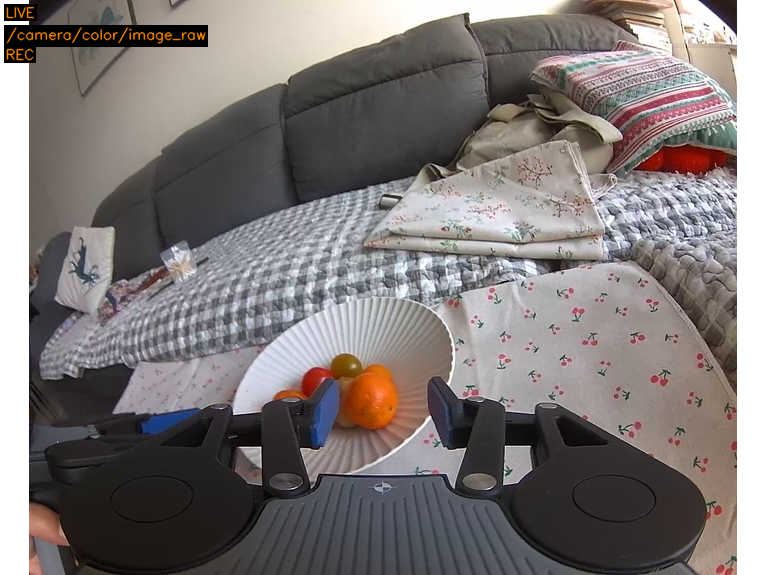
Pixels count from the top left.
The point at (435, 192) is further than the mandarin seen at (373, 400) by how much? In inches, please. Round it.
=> 12 in
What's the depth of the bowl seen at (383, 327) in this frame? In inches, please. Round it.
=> 13 in
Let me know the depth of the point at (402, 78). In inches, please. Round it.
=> 28 in
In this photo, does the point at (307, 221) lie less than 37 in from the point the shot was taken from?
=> Yes
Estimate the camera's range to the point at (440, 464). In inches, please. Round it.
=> 9 in
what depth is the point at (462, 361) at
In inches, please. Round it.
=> 12 in
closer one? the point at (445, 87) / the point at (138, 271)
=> The point at (445, 87)
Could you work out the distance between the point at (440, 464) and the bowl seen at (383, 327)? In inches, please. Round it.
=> 6 in
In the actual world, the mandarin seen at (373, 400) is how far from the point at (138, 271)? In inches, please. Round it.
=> 50 in
